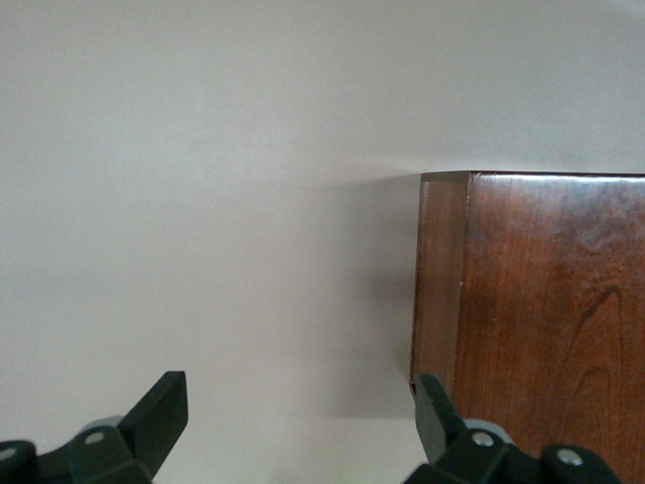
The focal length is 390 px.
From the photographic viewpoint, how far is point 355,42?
56.5 cm

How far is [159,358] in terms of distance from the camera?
653 millimetres

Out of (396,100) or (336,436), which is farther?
(336,436)

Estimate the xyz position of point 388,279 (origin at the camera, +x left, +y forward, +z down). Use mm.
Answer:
(-100, 623, 53)

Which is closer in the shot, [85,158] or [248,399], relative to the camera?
[85,158]

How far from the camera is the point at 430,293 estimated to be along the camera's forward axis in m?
0.527

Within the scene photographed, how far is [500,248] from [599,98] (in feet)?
1.183

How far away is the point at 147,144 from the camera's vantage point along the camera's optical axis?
0.595 m

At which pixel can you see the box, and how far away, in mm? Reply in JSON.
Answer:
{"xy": [544, 303], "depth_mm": 403}

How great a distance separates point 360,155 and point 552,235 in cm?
29.5

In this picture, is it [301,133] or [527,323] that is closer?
[527,323]

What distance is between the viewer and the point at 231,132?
59.0 centimetres

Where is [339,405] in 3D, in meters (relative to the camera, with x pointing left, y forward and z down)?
(-0.023, 0.662, 0.271)

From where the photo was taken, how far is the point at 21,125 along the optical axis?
59.3 cm

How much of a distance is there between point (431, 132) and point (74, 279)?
0.615 meters

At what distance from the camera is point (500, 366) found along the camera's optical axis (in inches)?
16.36

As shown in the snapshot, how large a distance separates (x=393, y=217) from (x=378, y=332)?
189 millimetres

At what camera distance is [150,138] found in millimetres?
593
